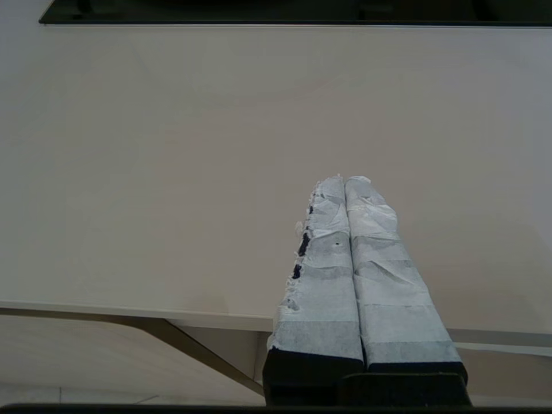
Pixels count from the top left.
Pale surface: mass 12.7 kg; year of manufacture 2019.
Could you check which is nearer to the camera, the spot at pixel x=10, y=33 or the spot at pixel x=280, y=188?
the spot at pixel x=280, y=188
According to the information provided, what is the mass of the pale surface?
12.7 kg
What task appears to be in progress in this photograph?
No particular task is evident, as the gripper is merely positioned over a bare surface.
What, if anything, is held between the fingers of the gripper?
Nothing visible.
please estimate depth for the spot at pixel x=425, y=87
12.2 inches
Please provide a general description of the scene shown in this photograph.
The photograph looks down on a plain, pale surface with a dark, glossy panel along its far edge. Two gripper fingers wrapped in worn, whitish tape extend into view from the bottom, and a light-coloured area is visible below the near edge of the surface.
Depth estimate for the table located at x=116, y=172, please.
11.5 inches
Quick one: depth of the spot at pixel x=142, y=83?
13.6 inches
